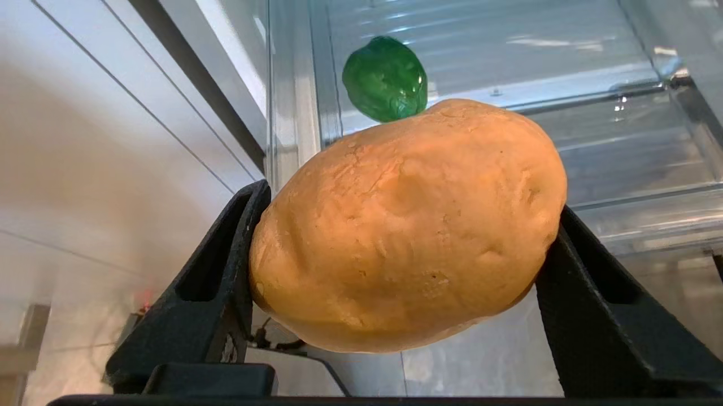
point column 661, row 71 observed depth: 17.0 in.
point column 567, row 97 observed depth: 17.9 in.
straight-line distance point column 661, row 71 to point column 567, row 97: 4.1 in.
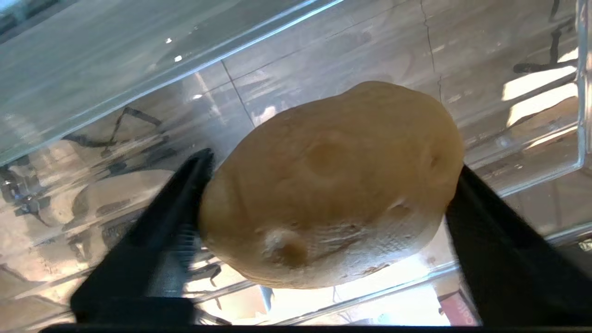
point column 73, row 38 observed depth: 7.4 in.
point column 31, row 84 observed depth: 7.9 in.
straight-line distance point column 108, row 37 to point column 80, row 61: 1.1 in.
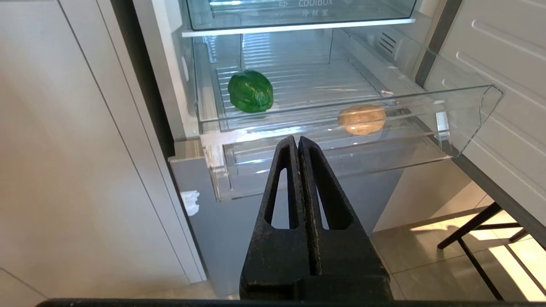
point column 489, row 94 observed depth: 17.0 in.
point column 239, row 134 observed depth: 13.7 in.
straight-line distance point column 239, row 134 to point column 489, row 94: 15.6 in.
